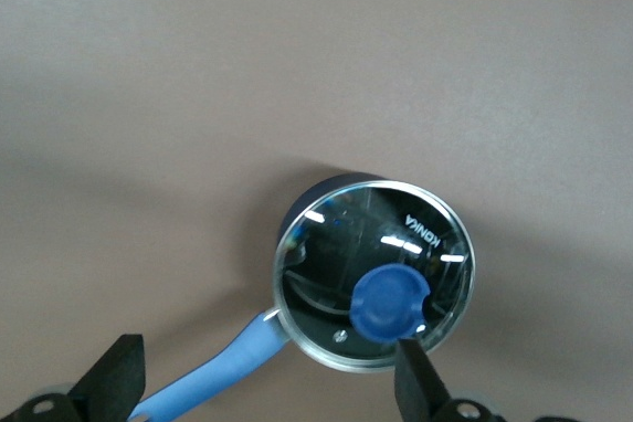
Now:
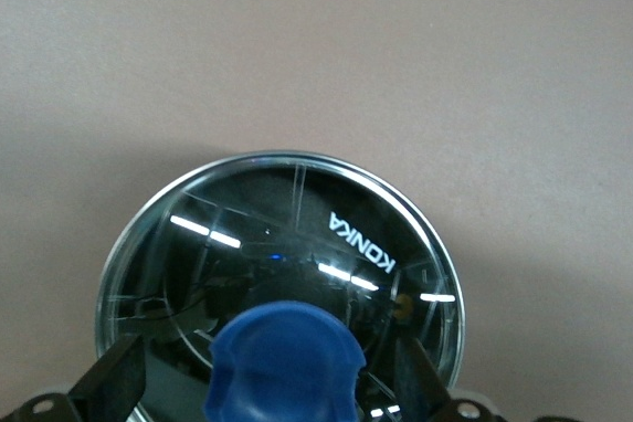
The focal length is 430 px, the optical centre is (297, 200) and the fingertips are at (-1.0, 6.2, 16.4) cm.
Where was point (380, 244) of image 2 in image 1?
[433, 231]
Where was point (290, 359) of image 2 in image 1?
[391, 291]
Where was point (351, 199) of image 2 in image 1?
[416, 207]
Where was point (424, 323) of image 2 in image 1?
[443, 274]
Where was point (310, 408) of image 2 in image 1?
[400, 314]
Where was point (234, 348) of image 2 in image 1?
[365, 288]
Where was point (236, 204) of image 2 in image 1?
[352, 210]
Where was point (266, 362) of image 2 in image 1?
[380, 294]
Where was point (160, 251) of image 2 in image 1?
[307, 238]
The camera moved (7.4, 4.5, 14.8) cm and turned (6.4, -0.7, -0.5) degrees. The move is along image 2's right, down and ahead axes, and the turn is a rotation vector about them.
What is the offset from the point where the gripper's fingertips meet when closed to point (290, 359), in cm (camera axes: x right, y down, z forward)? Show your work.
Match in image 1: (391, 291)
Lens distortion: small
Without the rotation = (391, 291) rotated by (-6.4, 0.7, 0.5) degrees = (398, 344)
Disparity in x = 398 − 290 = 108 px
Pixels from centre = 398 − 297 = 101 px
Depth = (focal length × move right − pixels from centre × move ahead) ÷ disparity = (430 × 7.4 − 101 × 14.8) ÷ 108 = (3182 − 1494.8) ÷ 108 = 1687.2 ÷ 108 = 15.6 cm
Right of the camera = (x − centre x) × depth ÷ focal length = (290 − 297) × 15.6 ÷ 430 = -0.3 cm
Down from the camera = (y − centre y) × depth ÷ focal length = (359 − 200) × 15.6 ÷ 430 = 5.8 cm
Offset = (right, down, depth) − fingertips = (-0.3, 5.8, 15.6) − (-1.0, 6.2, 16.4) = (0.7, -0.4, -0.8) cm
Between the fingers? yes
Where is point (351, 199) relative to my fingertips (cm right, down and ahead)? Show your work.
Match in image 1: (416, 207)
Lens distortion: small
Without the rotation = (416, 207) rotated by (-6.4, 0.7, 0.5) degrees = (422, 257)
Disparity in x = 422 − 351 = 71 px
Pixels from centre = 422 − 297 = 125 px
Depth = (focal length × move right − pixels from centre × move ahead) ÷ disparity = (430 × 7.4 − 125 × 14.8) ÷ 71 = (3182 − 1850) ÷ 71 = 1332 ÷ 71 = 18.8 cm
Right of the camera = (x − centre x) × depth ÷ focal length = (351 − 297) × 18.8 ÷ 430 = 2.4 cm
Down from the camera = (y − centre y) × depth ÷ focal length = (199 − 200) × 18.8 ÷ 430 = 0.0 cm
Offset = (right, down, depth) − fingertips = (2.4, 0.0, 18.8) − (-1.0, 6.2, 16.4) = (3.4, -6.2, 2.4) cm
Between the fingers? no
